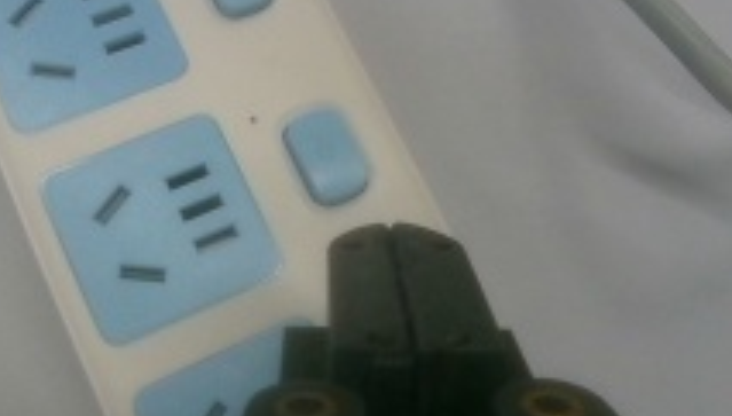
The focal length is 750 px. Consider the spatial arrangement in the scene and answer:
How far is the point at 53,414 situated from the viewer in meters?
0.146

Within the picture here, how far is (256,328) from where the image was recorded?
0.425 feet

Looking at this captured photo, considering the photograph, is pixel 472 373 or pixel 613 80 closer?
pixel 472 373

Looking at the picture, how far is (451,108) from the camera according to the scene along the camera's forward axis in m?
0.182

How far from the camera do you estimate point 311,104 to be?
0.144m

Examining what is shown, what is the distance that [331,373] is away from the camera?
0.256 feet

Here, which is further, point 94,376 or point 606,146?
point 606,146

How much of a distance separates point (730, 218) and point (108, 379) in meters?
0.150

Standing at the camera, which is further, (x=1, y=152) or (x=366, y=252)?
(x=1, y=152)

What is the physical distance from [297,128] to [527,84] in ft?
0.238

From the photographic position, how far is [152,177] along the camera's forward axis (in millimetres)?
134

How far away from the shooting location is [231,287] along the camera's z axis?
0.131 metres

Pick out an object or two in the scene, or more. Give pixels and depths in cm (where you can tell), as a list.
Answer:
- white power strip [111,194]: 13.1 cm
- grey cable [695,67]

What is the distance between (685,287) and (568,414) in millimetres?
123

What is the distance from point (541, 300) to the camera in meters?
0.172

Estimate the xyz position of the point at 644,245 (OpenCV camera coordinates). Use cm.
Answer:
(6.6, 0.9, 18.1)

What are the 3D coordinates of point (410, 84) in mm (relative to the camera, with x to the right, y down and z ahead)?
(10, -30, 182)
